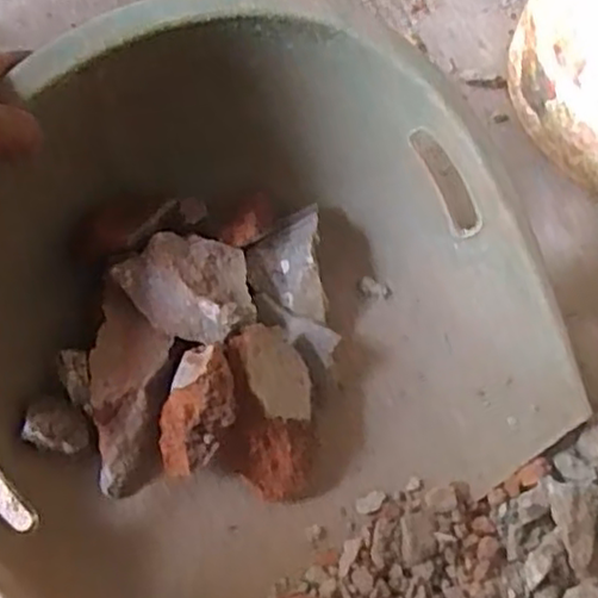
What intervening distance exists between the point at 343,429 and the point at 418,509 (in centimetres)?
7.7

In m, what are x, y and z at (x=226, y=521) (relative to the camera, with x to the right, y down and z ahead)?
(-0.050, 0.154, 0.545)

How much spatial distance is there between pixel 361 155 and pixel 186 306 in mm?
179

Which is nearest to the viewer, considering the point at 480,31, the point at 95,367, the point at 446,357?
the point at 95,367

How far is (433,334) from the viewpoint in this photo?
611 millimetres

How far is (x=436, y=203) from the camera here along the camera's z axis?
1.976 feet

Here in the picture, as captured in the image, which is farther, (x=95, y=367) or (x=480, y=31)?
(x=480, y=31)

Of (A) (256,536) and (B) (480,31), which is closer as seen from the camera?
(A) (256,536)

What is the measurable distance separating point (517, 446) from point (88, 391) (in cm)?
30.6

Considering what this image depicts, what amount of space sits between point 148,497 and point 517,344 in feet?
0.948

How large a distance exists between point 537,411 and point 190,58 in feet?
1.148

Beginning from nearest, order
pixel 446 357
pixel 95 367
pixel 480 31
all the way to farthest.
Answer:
pixel 95 367 → pixel 446 357 → pixel 480 31

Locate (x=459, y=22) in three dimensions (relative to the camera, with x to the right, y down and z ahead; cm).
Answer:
(15.4, -26.7, 75.8)

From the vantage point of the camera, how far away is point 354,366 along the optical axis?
599mm

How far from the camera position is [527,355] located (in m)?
0.584

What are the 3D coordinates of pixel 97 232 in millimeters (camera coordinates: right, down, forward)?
(-147, -48, 566)

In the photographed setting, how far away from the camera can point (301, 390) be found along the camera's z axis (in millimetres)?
539

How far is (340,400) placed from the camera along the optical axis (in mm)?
581

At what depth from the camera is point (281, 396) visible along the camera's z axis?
0.528 meters

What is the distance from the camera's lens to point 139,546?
20.83 inches

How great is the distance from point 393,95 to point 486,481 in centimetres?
28.3

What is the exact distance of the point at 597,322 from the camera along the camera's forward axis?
63.1cm
